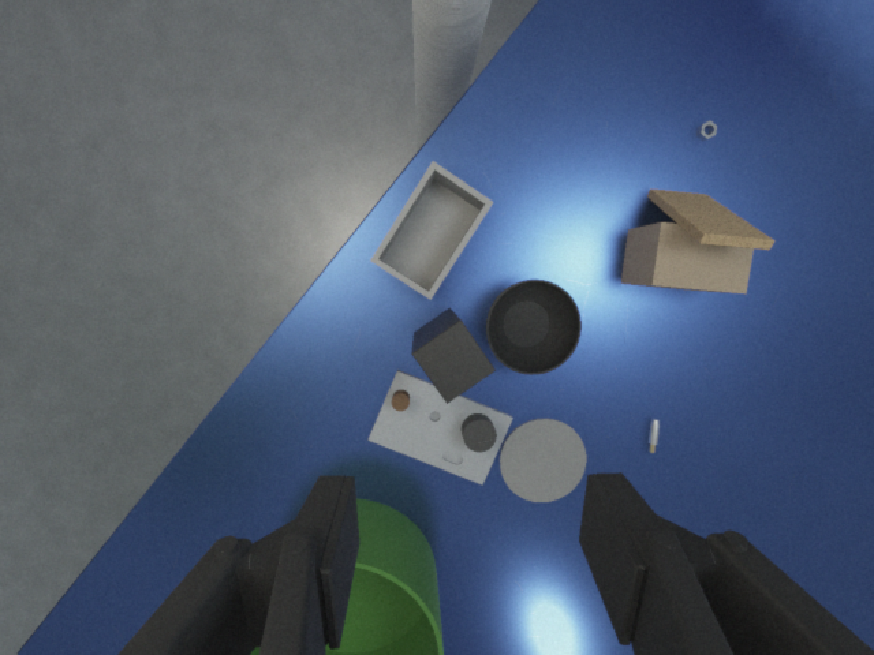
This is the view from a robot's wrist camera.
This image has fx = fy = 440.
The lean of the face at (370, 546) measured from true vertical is 1 degree.
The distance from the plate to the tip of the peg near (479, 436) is 0.02 meters.
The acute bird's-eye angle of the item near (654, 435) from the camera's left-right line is 87 degrees.
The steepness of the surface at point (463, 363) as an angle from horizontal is 0 degrees.
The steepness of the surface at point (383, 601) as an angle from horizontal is 0 degrees.
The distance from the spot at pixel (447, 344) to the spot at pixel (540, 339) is 0.17 meters.
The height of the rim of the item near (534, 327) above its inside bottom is 0.03 meters.
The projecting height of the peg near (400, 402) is 0.02 meters.
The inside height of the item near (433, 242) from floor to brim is 0.04 meters.
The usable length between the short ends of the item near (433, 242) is 0.10 meters.
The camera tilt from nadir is 7 degrees.
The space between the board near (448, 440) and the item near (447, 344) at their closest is 0.02 meters.
